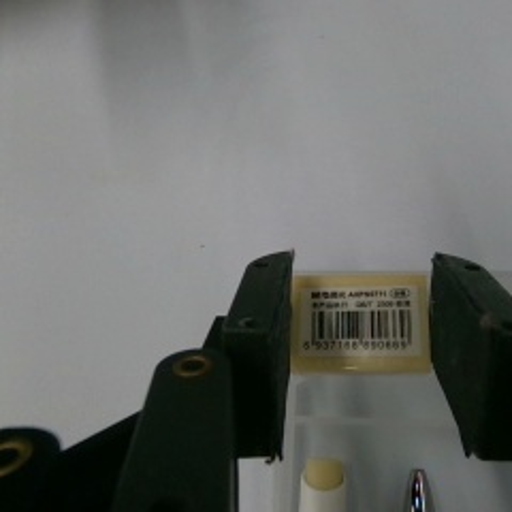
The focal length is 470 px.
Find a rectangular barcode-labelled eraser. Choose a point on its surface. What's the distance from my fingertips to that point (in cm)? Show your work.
Where the fingertips would meet: at (351, 282), depth ~ 11.2 cm
Rectangular barcode-labelled eraser: at (361, 312), depth ~ 9.3 cm
Forward = object depth - fingertip depth = 9.3 - 11.2 = -1.9 cm
Right of the fingertips ~ 0.0 cm
Down from the fingertips ~ 0.5 cm
Total distance = sqrt(forward**2 + right**2 + down**2) = sqrt((-1.9)**2 + 0.0**2 + 0.5**2) = 2.0 cm
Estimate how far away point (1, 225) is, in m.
0.18
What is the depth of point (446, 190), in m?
0.17
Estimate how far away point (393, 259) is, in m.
0.16
